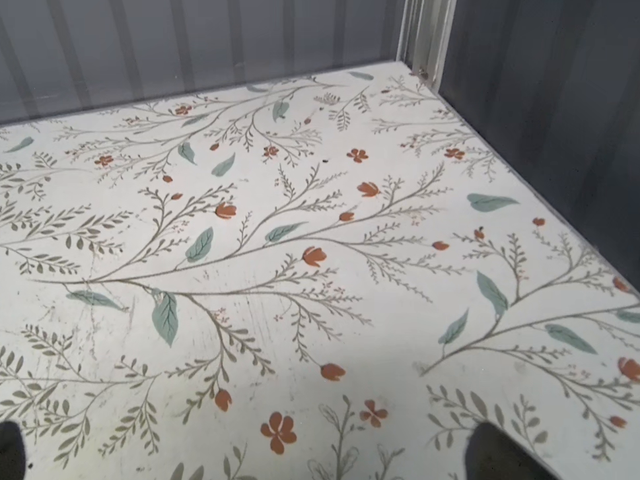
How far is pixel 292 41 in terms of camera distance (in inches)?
18.19

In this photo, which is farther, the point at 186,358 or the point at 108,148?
the point at 108,148

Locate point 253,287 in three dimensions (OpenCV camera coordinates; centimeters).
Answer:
(-4.3, 2.7, 27.4)

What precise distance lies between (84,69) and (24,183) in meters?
0.145

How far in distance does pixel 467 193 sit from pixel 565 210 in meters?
0.095

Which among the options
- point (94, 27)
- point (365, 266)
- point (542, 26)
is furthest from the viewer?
point (94, 27)

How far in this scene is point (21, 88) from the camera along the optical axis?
15.78 inches

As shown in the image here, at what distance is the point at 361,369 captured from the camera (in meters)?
0.243

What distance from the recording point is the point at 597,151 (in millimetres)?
340

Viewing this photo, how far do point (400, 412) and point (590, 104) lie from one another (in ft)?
0.805

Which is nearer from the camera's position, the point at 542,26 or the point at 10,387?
the point at 10,387

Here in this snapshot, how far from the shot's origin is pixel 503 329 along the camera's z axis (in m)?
0.265

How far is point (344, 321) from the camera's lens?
0.859 ft

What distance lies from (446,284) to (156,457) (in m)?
0.181

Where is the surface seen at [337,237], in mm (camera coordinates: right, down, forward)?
(8, -3, 305)

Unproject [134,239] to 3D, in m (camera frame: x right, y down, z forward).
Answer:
(-0.131, 0.000, 0.296)

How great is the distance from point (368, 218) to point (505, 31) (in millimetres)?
213

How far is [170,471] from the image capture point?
204 mm

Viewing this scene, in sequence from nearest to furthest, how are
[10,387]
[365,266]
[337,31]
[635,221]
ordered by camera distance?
[10,387], [365,266], [635,221], [337,31]

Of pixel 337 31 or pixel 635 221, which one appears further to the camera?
pixel 337 31

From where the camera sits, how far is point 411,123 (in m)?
0.397

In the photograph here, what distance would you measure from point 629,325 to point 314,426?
17.5 cm

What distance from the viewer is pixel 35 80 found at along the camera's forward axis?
0.401m
